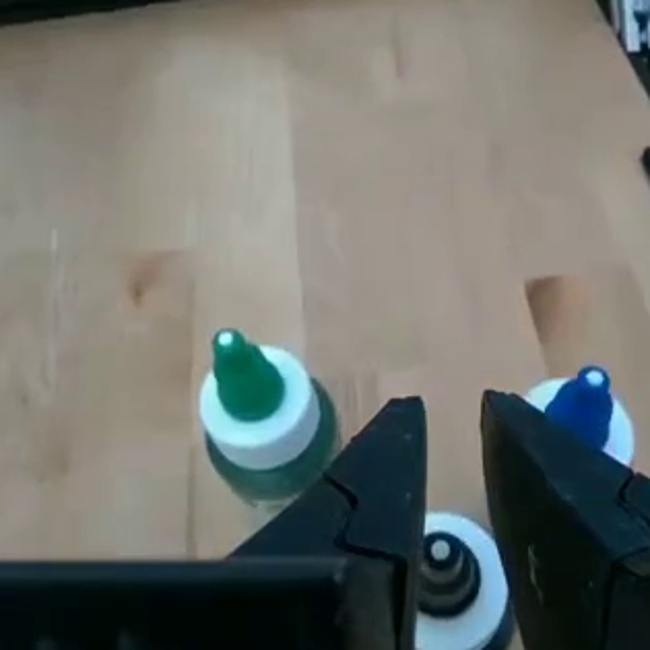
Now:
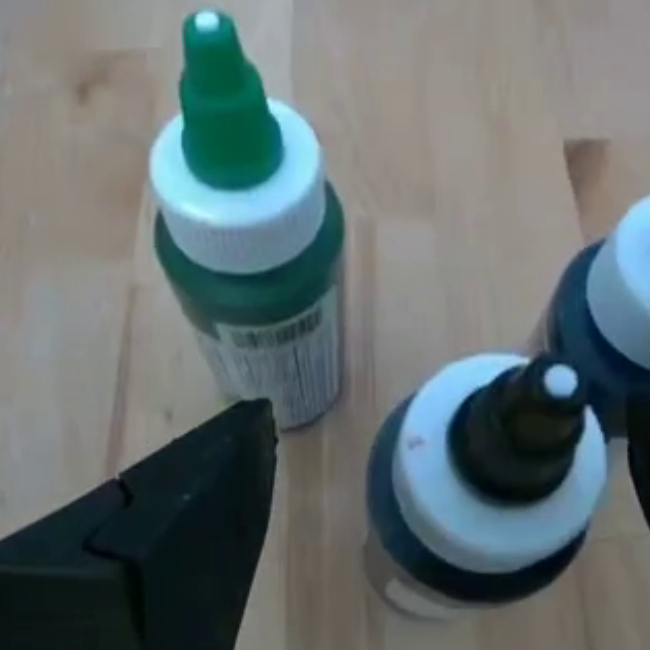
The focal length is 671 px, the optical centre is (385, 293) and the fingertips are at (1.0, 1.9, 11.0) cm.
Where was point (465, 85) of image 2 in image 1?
[438, 245]
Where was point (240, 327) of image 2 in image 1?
[270, 501]
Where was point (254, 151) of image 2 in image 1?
[266, 398]
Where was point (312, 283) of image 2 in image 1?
[317, 462]
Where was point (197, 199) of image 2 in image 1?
[232, 430]
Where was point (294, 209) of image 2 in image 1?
[296, 426]
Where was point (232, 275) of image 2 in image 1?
[261, 470]
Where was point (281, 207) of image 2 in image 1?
[288, 427]
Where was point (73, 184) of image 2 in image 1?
[136, 369]
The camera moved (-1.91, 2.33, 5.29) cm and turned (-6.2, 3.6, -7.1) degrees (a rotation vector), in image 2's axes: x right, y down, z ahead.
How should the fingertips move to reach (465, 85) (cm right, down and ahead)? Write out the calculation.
Same point in image 1: (438, 245)
Lens distortion: small
With the camera's turn undone = (438, 245) rotated by (6.2, -3.6, 7.1) degrees = (406, 176)
Disparity in y = 176 - 85 = 91 px
Pixels from centre = 176 - 293 = -117 px
Depth = (focal length * move down - pixels from centre * move ahead) / disparity = (671 * 2.33 - (-117) * 5.29) / 91 = (1563.43 - (-618.93)) / 91 = 2182.36 / 91 = 24.0 cm
Right of the camera = (x - centre x) * depth / focal length = (465 - 385) * 24.0 / 671 = 2.9 cm
Down from the camera = (y - centre y) * depth / focal length = (85 - 293) * 24.0 / 671 = -7.4 cm
Offset = (right, down, depth) - fingertips = (2.9, -7.4, 24.0) - (1.0, 1.9, 11.0) = (1.9, -9.3, 13.0) cm
Would the fingertips close on that exact spot? no
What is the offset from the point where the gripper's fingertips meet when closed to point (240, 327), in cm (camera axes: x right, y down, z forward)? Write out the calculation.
Same point in image 1: (270, 501)
Lens distortion: small
With the camera's turn undone = (270, 501) rotated by (6.2, -3.6, 7.1) degrees = (209, 408)
Disparity in y = 408 - 327 = 81 px
Pixels from centre = 408 - 293 = 115 px
Depth = (focal length * move down - pixels from centre * move ahead) / disparity = (671 * 2.33 - 115 * 5.29) / 81 = (1563.43 - 608.35) / 81 = 955.08 / 81 = 11.8 cm
Right of the camera = (x - centre x) * depth / focal length = (240 - 385) * 11.8 / 671 = -2.5 cm
Down from the camera = (y - centre y) * depth / focal length = (327 - 293) * 11.8 / 671 = 0.6 cm
Offset = (right, down, depth) - fingertips = (-2.5, 0.6, 11.8) - (1.0, 1.9, 11.0) = (-3.5, -1.3, 0.8) cm
Would the fingertips close on that exact spot? maybe
